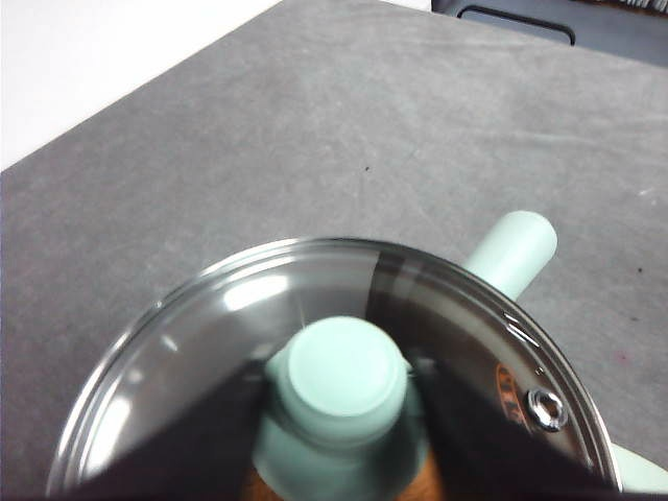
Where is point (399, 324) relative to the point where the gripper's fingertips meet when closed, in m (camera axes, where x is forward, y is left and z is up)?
(0.052, -0.020, 0.003)

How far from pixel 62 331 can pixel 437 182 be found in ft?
1.07

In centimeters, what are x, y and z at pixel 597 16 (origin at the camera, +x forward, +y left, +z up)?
(254.4, -136.8, 125.8)

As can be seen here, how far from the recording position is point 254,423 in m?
0.11

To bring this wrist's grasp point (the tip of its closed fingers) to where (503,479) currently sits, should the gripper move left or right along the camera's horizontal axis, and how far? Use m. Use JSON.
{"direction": "right", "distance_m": 0.023}

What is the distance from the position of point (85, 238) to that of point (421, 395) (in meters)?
0.36

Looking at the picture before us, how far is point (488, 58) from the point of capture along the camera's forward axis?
60.4cm

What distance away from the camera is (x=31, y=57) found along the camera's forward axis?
1.394 feet

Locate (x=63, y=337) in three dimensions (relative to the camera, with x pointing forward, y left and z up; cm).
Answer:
(32.2, 18.8, -5.9)

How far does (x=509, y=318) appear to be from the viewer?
165mm

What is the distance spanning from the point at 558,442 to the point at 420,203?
301 millimetres

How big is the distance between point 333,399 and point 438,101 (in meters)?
0.49

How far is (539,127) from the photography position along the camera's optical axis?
50.4 cm

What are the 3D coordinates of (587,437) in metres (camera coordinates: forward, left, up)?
(0.141, -0.072, -0.055)

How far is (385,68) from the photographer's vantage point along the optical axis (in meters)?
0.58

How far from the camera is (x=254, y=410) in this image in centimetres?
10.5

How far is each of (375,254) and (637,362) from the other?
9.61 inches

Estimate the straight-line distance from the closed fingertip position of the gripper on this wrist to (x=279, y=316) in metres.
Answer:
0.06

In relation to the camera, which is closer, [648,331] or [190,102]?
[648,331]

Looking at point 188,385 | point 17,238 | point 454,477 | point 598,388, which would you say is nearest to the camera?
point 454,477

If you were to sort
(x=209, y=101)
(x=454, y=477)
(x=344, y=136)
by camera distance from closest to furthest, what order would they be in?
1. (x=454, y=477)
2. (x=344, y=136)
3. (x=209, y=101)

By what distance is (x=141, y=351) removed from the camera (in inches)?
6.04

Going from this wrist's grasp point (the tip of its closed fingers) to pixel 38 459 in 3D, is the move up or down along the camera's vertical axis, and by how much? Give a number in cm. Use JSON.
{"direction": "down", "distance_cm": 8.9}

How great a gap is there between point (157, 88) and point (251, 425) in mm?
521

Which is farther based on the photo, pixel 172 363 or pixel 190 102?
pixel 190 102

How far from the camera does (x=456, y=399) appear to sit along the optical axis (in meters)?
0.09

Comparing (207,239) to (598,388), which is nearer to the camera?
(598,388)
